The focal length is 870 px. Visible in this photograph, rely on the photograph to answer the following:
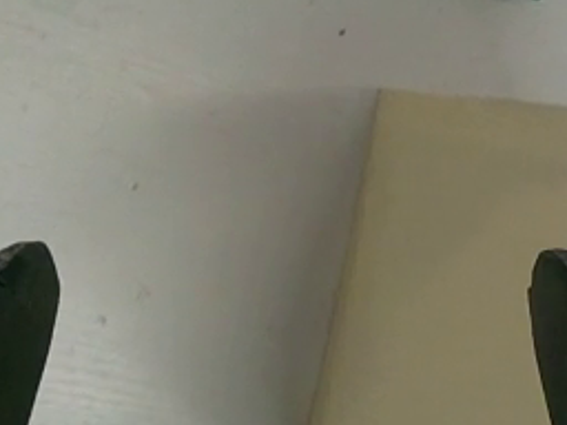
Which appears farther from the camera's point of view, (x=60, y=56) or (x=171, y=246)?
(x=171, y=246)

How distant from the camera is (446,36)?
436 millimetres

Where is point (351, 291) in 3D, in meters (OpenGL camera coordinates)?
(0.032, -0.037, -0.412)

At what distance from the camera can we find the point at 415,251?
37.1 cm

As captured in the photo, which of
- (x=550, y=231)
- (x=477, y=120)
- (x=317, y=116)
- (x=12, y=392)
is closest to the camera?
(x=12, y=392)

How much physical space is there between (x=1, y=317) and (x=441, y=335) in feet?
0.788

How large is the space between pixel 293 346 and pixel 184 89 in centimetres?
13.2

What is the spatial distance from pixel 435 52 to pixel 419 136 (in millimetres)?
68

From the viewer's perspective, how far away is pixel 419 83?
1.414 ft

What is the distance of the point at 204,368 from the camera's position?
15.25 inches

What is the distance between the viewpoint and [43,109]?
0.333 m

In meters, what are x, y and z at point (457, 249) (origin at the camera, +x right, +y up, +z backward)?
(0.070, -0.014, -0.346)

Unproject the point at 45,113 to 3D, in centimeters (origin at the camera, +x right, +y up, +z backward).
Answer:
(-9.0, 3.8, -33.3)

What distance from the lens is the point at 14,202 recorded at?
1.090ft

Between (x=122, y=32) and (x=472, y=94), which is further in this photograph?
(x=472, y=94)

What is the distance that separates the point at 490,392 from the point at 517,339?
0.022 metres

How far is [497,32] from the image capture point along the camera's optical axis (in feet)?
1.490

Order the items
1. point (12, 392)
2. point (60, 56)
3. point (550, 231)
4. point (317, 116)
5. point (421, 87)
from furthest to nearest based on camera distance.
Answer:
point (421, 87), point (317, 116), point (60, 56), point (550, 231), point (12, 392)

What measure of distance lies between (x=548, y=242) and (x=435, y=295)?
0.205 feet

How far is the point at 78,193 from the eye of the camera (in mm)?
345

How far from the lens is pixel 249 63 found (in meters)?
0.378

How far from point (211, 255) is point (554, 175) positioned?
15.0 cm

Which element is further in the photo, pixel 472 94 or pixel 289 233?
pixel 472 94
